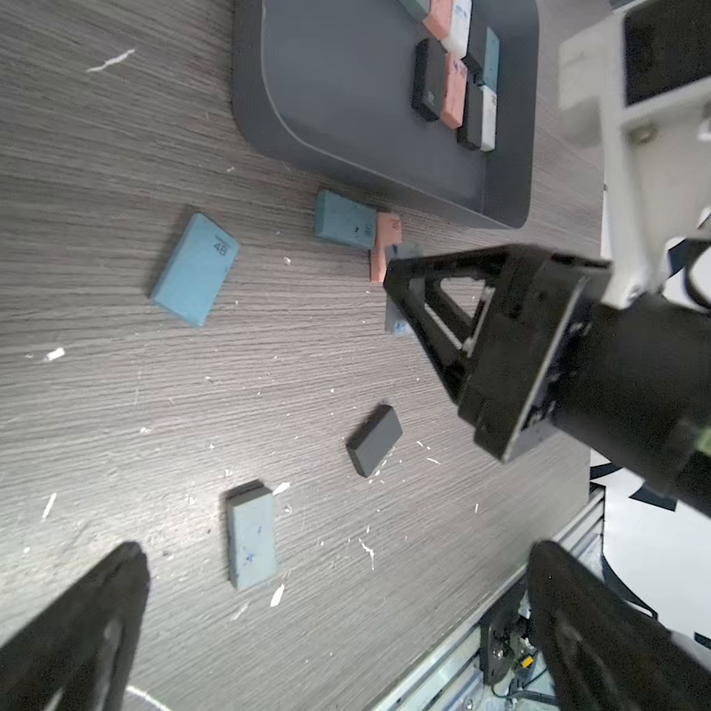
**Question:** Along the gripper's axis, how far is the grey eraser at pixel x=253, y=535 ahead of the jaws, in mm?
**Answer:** 84 millimeters

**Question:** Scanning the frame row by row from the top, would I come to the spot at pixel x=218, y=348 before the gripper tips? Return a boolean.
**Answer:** true

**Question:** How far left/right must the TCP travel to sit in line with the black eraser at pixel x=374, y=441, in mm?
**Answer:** right: 31 millimeters

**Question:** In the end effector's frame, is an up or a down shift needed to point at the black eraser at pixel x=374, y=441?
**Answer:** down

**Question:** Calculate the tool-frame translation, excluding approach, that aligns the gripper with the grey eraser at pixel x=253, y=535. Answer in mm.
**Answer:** left: 41 millimeters, then down: 96 millimeters

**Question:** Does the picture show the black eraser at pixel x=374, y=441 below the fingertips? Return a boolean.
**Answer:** false

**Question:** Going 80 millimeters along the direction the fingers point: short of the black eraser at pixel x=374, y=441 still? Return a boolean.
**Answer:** true

